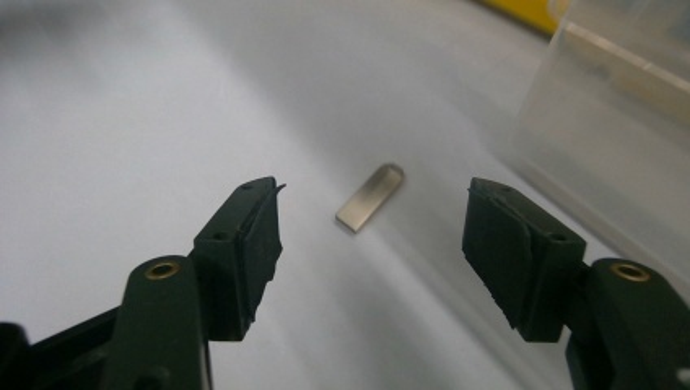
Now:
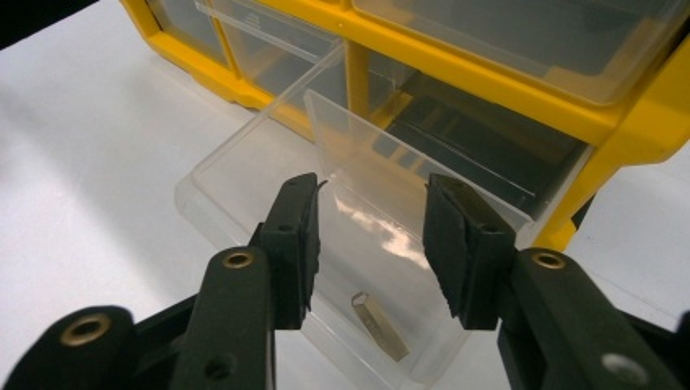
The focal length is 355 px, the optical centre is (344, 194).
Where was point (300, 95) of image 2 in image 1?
out of view
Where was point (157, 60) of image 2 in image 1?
out of view
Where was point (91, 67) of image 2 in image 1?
out of view
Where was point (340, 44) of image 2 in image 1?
out of view
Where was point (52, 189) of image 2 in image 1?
[200, 55]
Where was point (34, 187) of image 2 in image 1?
[180, 52]
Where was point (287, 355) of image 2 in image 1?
hidden
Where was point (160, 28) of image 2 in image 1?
out of view
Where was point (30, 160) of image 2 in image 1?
[173, 23]
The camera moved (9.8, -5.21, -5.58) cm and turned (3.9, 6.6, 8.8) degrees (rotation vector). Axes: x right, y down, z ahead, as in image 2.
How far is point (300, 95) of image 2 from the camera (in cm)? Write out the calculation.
Same point in image 1: out of view, so can't triangulate
Estimated depth: about 16.9 cm
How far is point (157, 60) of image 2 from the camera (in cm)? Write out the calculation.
Same point in image 1: out of view, so can't triangulate
Estimated depth: about 35.1 cm
